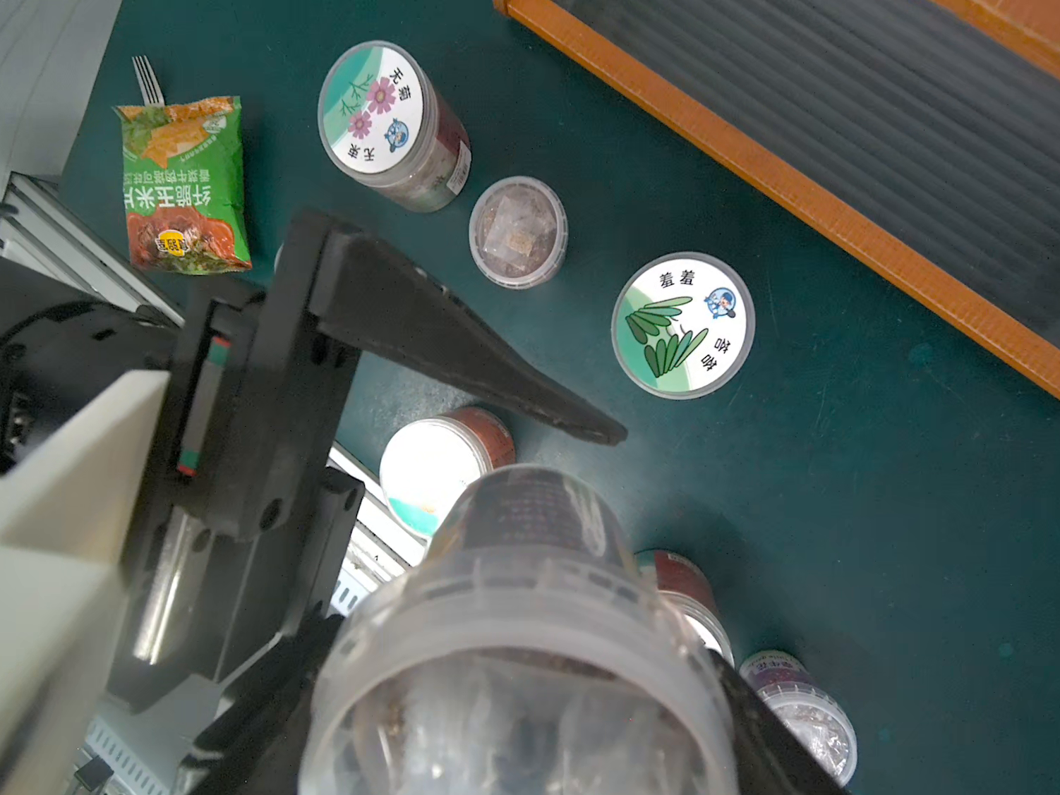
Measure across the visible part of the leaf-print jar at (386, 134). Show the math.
Real size ≈ 8.3 cm
Edge pixels: (341, 169), (439, 95)
Size in the image = √((439 - 341)² + (169 - 95)²) = 123 px
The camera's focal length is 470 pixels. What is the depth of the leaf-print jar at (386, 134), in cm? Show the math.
Depth = focal length × real size / size in the image = 470 × 8.3 / 123 = 31.7 cm
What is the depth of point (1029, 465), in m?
0.33
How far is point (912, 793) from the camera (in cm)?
36.2
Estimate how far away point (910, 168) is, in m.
0.33
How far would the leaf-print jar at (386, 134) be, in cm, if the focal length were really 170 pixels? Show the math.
Depth = focal length × real size / size in the image = 170 × 8.3 / 123 = 11.5 cm
